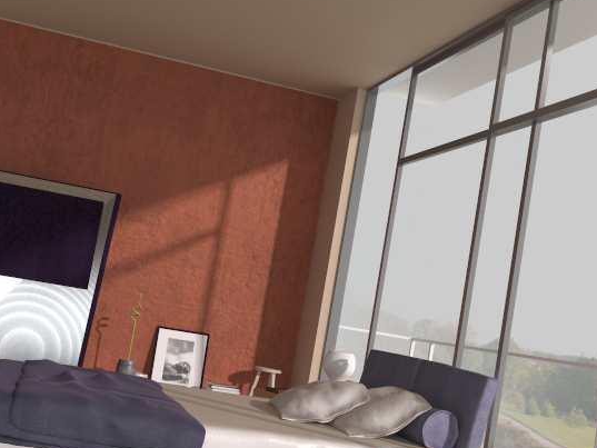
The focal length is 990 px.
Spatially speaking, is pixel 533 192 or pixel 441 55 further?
pixel 533 192

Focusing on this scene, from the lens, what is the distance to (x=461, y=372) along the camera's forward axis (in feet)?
15.5

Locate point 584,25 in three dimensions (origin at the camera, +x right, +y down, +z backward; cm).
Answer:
(178, -124, -608)

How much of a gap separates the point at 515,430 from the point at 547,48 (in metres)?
20.0

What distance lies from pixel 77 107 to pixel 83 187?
32.2 inches

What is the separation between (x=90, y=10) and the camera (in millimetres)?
7766

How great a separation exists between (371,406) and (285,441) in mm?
742

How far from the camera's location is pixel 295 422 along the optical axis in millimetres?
4683

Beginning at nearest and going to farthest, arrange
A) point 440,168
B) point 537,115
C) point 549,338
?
1. point 537,115
2. point 549,338
3. point 440,168

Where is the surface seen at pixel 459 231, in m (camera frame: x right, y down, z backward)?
(4.21, 0.20, -25.56)

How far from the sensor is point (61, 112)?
8.54 meters

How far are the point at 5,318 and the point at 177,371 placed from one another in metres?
1.54

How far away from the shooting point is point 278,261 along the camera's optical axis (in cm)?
895

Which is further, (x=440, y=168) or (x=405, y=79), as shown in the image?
(x=440, y=168)

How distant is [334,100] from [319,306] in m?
1.98

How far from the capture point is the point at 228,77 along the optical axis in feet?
29.3

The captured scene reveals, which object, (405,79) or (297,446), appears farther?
(405,79)

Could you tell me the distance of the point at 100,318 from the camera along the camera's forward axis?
853 centimetres

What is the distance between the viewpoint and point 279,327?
8.92 m

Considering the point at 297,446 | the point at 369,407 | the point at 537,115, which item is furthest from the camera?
the point at 537,115

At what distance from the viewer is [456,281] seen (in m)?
25.4

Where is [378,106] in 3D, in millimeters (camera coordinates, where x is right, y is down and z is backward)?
(2209, -3247, -27108)

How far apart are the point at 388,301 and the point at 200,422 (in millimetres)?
22158
